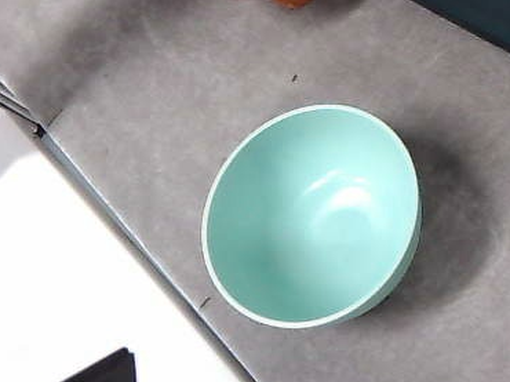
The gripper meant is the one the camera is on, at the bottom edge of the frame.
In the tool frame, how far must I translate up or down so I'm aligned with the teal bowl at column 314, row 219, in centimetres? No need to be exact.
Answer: 6 down
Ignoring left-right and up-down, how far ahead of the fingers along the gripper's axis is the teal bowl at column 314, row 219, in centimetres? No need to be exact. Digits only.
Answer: 24
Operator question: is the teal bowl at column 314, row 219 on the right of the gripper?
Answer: no
